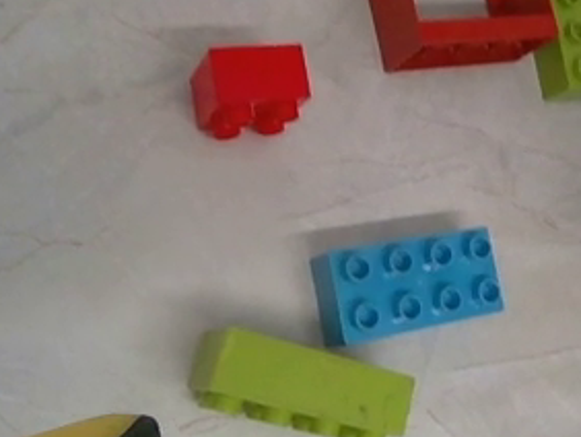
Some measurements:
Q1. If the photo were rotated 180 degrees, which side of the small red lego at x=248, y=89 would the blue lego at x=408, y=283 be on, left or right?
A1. Left

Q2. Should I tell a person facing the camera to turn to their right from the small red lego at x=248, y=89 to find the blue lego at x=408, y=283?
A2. No

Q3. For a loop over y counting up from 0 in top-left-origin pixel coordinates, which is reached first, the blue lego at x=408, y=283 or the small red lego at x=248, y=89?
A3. The small red lego

